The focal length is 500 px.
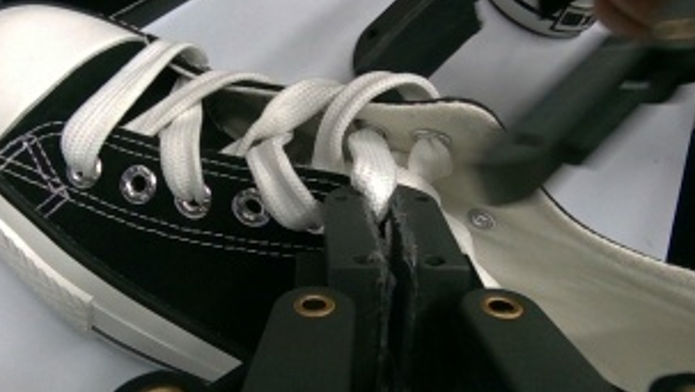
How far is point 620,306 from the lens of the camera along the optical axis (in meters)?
0.127

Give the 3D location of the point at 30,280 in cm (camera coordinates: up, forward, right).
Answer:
(-2.4, 13.9, -9.1)

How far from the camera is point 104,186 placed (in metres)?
0.131

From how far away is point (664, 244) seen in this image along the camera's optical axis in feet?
0.749

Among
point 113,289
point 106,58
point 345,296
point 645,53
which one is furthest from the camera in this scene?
point 106,58

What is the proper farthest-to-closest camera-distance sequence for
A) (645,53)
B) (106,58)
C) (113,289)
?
(106,58)
(113,289)
(645,53)

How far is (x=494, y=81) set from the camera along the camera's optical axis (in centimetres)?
26.4

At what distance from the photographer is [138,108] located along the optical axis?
139 mm

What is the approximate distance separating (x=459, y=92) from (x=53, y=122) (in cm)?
18.4

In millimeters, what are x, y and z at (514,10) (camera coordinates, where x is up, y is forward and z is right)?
(107, 289, 96)

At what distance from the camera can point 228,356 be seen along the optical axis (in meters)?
0.105

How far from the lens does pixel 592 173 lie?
0.796 ft

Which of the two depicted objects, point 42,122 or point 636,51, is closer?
point 636,51

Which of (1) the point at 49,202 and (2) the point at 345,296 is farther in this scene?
(1) the point at 49,202

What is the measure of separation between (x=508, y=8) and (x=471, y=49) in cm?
4.3

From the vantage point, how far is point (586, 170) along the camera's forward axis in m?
0.242

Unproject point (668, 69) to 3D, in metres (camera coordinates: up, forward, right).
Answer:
(0.027, 0.109, 0.069)

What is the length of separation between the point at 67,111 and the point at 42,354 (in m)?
0.072

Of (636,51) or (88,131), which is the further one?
(88,131)

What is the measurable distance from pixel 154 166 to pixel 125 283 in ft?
0.103

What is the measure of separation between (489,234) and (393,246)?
0.054 meters

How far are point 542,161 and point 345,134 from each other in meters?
0.044

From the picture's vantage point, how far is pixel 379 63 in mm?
139
